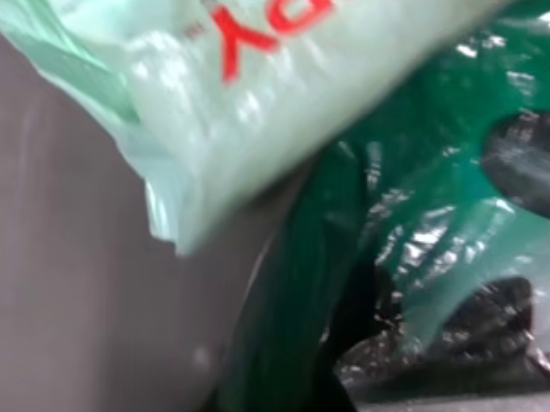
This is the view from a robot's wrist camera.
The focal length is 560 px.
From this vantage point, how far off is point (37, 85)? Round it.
Depth: 3 inches.

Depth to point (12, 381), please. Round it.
Looks like 4 inches.

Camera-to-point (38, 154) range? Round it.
About 3 inches from the camera.

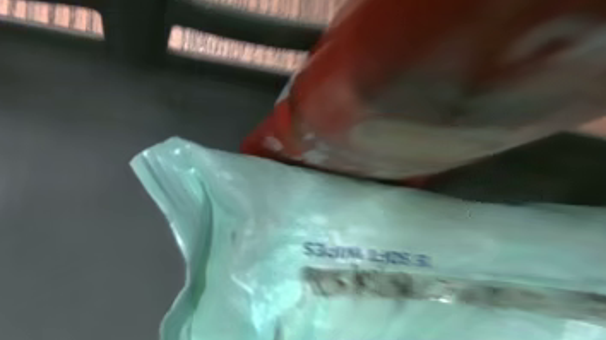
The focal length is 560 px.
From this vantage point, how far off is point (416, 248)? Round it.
Depth: 4 inches.

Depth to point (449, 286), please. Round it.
Looks like 4 inches.

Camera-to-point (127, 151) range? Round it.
About 4 inches from the camera.

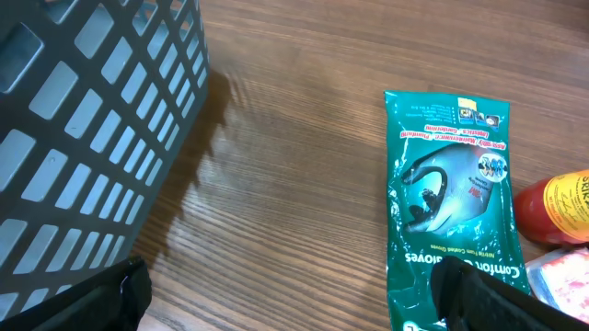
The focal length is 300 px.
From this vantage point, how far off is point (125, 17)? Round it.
Depth: 7 inches.

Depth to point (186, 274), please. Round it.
Looks like 11 inches.

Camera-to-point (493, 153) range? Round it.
About 12 inches from the camera.

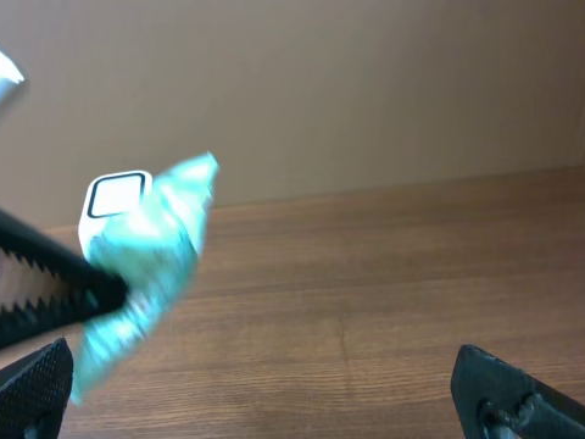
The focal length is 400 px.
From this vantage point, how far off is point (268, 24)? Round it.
Depth: 20 inches.

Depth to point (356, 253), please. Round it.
Looks like 19 inches.

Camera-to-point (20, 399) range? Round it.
About 3 inches from the camera.

